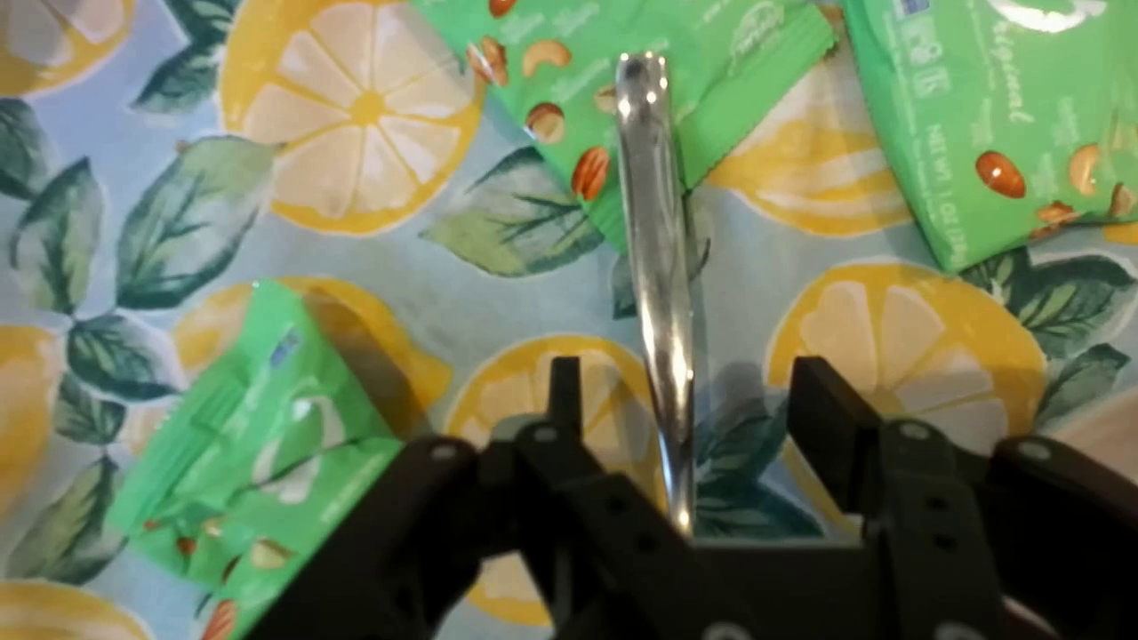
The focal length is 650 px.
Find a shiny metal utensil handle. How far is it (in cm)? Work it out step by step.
Location: (658, 267)
Endpoints: (636, 298), (690, 292)
Size in the image = sqrt((690 - 636)^2 + (298 - 292)^2) = 54 px
Actual size: about 1.4 cm
Distance = focal length * actual size / size in the image = 650 * 1.4 / 54 = 16.9 cm
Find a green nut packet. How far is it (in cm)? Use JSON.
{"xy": [550, 116], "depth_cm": 18.1}
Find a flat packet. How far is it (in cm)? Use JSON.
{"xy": [1014, 132], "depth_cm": 17.2}
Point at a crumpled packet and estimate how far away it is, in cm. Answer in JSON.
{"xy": [257, 445], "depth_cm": 14.4}
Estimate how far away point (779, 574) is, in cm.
9.0
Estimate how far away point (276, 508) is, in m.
0.143
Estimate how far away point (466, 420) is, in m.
0.184
